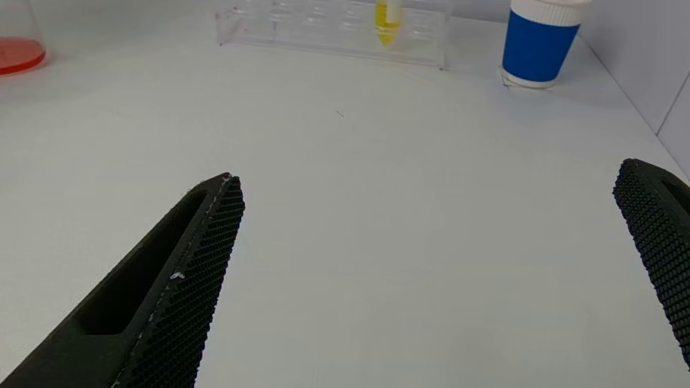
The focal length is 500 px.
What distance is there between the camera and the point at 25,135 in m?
0.37

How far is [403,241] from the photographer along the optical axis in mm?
308

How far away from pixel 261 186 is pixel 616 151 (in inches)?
11.86

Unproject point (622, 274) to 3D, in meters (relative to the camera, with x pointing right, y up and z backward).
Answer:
(0.174, -0.050, -0.292)

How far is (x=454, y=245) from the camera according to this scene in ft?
1.00

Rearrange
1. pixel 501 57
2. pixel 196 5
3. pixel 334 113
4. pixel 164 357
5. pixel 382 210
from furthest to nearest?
pixel 196 5
pixel 501 57
pixel 334 113
pixel 382 210
pixel 164 357

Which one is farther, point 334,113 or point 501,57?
point 501,57

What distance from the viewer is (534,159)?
1.281ft

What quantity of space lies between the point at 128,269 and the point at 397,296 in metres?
0.20

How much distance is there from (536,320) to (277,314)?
0.461 ft

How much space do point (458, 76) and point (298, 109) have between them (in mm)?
179

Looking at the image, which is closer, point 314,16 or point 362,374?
point 362,374

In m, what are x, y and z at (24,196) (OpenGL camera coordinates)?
(-0.196, -0.002, -0.321)

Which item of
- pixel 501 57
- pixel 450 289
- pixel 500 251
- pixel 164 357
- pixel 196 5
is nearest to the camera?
pixel 164 357

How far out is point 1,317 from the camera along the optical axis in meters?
0.25

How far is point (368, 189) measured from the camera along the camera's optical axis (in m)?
0.35

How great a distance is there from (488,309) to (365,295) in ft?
0.23

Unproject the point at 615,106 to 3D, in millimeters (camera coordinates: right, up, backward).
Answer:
(275, 89, -479)

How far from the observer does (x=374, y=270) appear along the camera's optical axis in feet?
0.94

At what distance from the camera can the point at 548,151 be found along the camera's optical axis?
0.40 meters

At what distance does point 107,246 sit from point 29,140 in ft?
0.44

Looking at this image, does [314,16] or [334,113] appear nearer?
[334,113]

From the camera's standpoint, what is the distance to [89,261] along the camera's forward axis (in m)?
0.28
